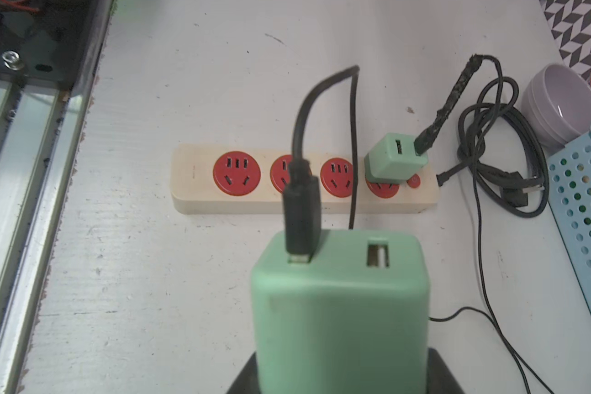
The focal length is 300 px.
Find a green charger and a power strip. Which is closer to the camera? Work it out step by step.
Green charger: pixel (340, 315), depth ~ 6.5 cm
Power strip: pixel (267, 202), depth ~ 25.8 cm
Depths: 6.5 < 25.8
Answer: green charger
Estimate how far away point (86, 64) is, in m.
0.266
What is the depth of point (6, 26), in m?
0.240
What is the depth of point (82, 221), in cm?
22.6
